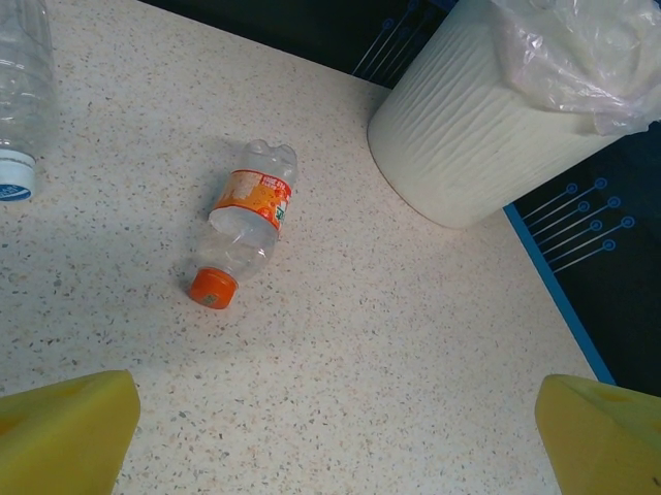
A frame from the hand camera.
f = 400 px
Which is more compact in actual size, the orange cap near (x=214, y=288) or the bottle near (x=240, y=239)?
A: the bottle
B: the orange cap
B

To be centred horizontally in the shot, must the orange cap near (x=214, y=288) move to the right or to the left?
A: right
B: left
A

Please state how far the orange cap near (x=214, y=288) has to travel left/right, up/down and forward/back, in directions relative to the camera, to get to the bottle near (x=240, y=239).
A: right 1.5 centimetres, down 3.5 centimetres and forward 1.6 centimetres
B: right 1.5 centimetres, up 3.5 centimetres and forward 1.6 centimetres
B

